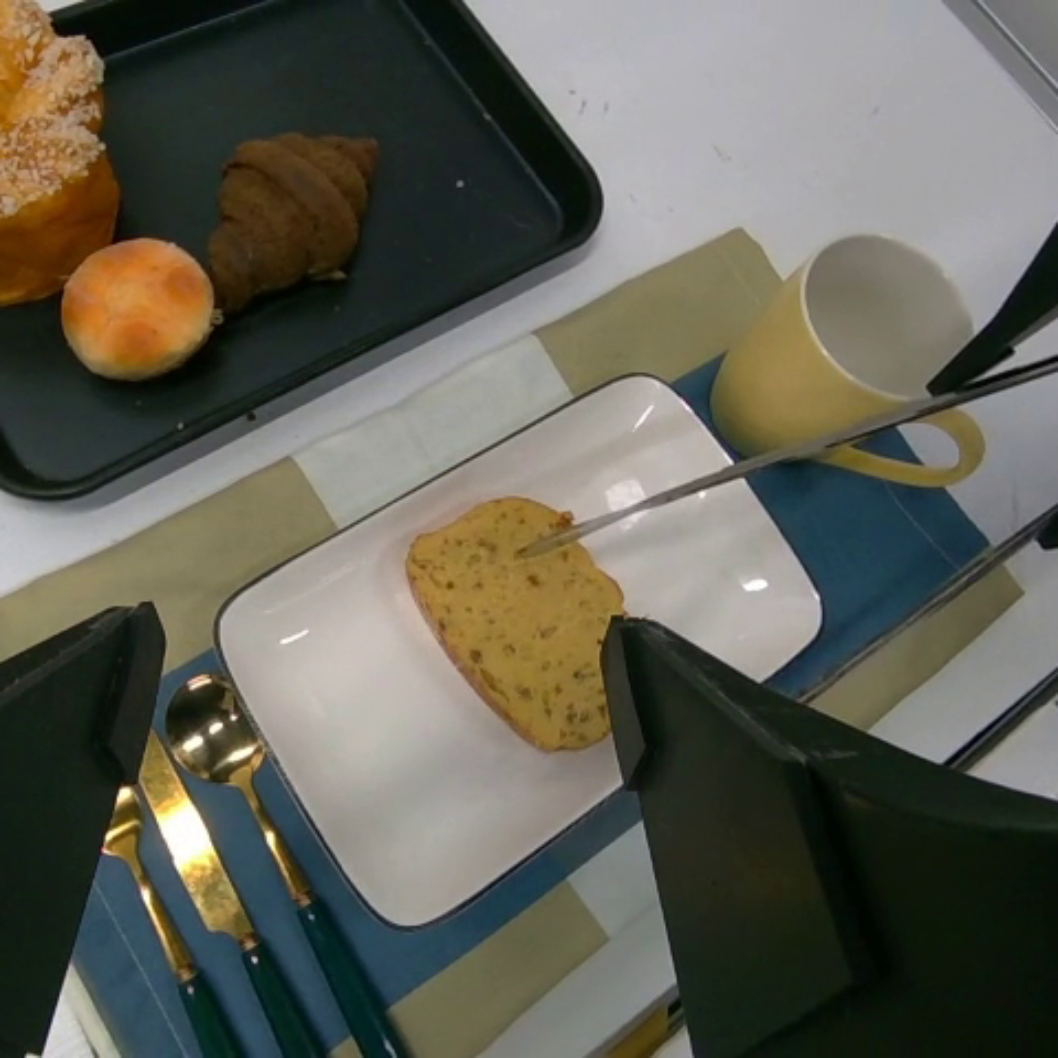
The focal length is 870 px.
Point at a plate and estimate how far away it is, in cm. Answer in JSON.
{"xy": [424, 794], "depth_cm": 35.4}
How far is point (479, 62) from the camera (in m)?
0.482
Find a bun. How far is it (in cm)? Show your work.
Location: (139, 303)
Endpoints: (70, 343), (206, 275)
Size in pixels = sqrt((206 - 70)^2 + (343 - 275)^2) = 152 px
Physical size ≈ 6.7 cm
Depth = focal length * physical size / size in pixels = 870 * 6.7 / 152 = 38.3 cm
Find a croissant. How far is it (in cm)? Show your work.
Location: (292, 199)
Endpoints: (219, 210), (358, 238)
Size in pixels = sqrt((358 - 219)^2 + (238 - 210)^2) = 142 px
Physical size ≈ 6.6 cm
Depth = focal length * physical size / size in pixels = 870 * 6.6 / 142 = 40.4 cm
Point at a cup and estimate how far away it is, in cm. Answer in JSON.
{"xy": [849, 342], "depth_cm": 41.2}
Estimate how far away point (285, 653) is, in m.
0.359
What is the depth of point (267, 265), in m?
0.406
